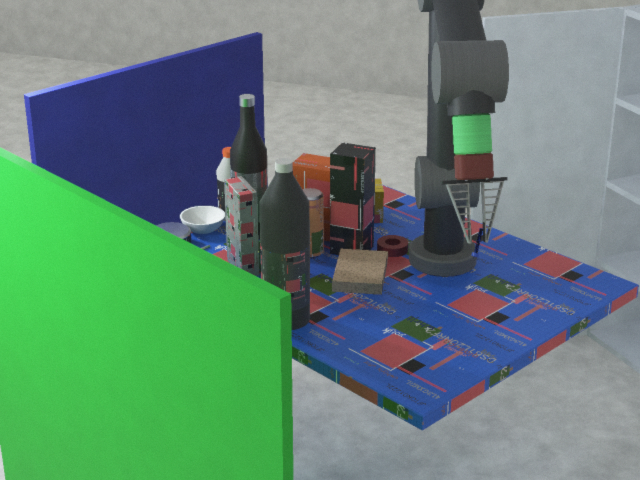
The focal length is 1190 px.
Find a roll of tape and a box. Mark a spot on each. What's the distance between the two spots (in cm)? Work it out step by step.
Roll of tape: pixel (393, 245), depth ~ 241.0 cm
Box: pixel (242, 224), depth ~ 227.2 cm
Offset in the image plane ~ 29.9 cm
Depth offset = 241.0 - 227.2 = 13.8 cm
Straight-line distance = sqrt(offset in the image plane**2 + depth offset**2) = sqrt(29.9**2 + 13.8**2) = 32.9 cm
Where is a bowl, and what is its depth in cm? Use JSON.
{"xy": [203, 218], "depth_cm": 254.4}
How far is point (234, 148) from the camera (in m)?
2.40
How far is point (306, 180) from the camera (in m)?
2.43
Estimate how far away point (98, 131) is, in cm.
263.5
